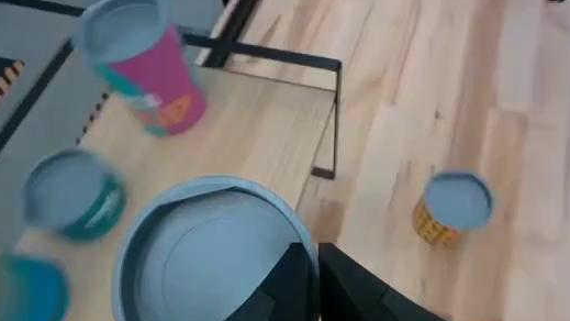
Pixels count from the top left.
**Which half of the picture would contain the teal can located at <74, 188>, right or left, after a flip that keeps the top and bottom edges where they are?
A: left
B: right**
B

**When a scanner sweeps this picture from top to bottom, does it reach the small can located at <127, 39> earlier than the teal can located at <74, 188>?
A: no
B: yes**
B

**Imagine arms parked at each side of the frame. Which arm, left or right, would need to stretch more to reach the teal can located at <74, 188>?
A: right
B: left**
A

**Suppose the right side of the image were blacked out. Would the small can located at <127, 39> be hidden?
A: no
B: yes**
A

